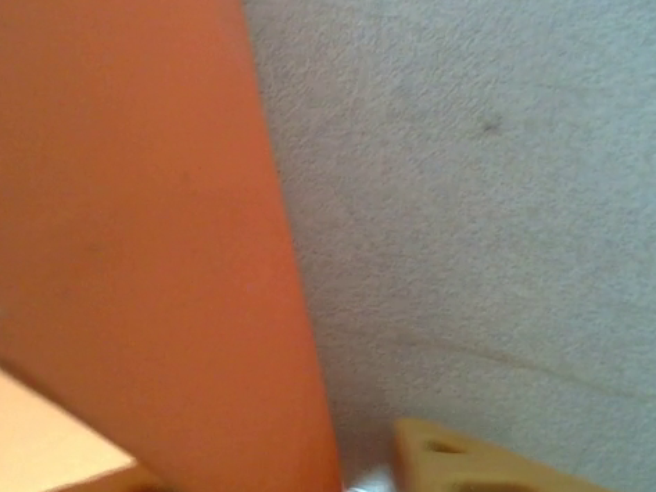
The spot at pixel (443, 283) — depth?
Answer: Around 0.084 meters.
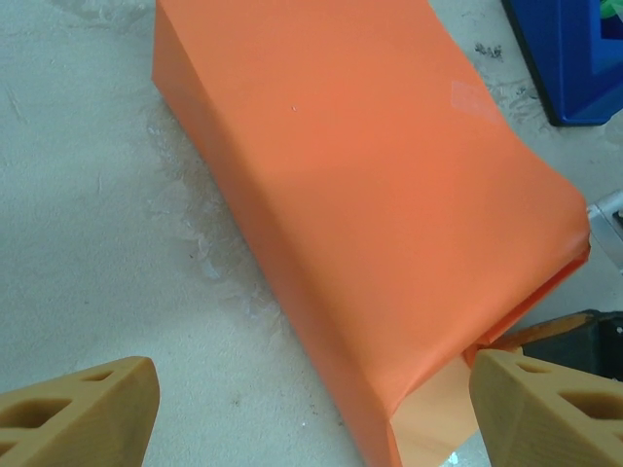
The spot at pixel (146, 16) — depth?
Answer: Around 0.253 meters.
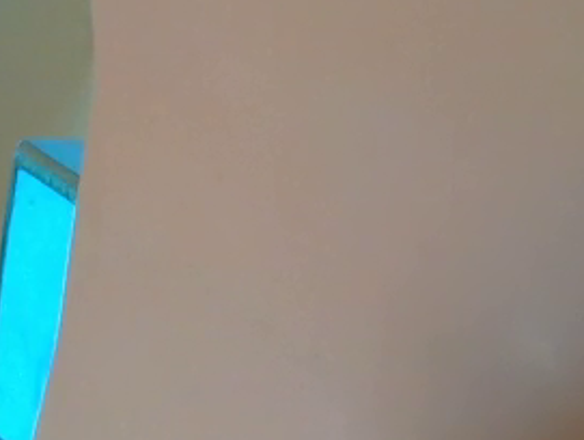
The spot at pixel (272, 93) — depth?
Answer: Around 0.104 meters.
